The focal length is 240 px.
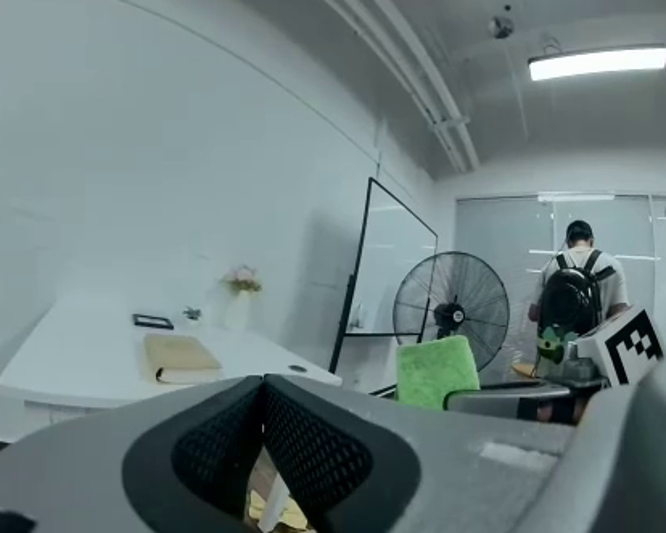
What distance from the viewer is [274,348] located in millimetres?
992

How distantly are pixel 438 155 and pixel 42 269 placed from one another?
13.555 feet

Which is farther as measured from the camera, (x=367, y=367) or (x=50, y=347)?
(x=367, y=367)

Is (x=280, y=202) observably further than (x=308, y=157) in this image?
No

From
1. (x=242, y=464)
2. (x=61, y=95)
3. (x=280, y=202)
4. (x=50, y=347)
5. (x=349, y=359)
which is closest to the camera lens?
(x=242, y=464)

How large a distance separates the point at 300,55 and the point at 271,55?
29.0 centimetres

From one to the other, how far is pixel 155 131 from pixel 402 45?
201.3 centimetres

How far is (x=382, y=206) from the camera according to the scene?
156.9 cm

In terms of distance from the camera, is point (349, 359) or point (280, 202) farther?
point (349, 359)

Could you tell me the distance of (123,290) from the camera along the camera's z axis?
72.9 centimetres

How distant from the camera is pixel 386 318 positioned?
5.537ft

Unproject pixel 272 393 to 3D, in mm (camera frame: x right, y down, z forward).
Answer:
(-24, 55, 97)

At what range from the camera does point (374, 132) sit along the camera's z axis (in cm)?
207.8

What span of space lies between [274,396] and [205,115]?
4.145 ft

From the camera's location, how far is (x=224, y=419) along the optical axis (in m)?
0.076

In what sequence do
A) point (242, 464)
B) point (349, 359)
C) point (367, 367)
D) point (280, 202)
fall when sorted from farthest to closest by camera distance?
point (367, 367), point (349, 359), point (280, 202), point (242, 464)

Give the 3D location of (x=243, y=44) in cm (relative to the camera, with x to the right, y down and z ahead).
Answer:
(-43.5, -129.4, 101.7)

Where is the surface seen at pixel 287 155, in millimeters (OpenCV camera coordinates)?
(-247, -655, 1324)

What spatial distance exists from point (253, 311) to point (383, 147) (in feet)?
6.244

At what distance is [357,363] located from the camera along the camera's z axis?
6.901 ft

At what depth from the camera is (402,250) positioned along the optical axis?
1842mm

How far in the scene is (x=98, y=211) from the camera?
62.6 cm

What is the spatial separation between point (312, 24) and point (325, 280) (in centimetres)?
201.8
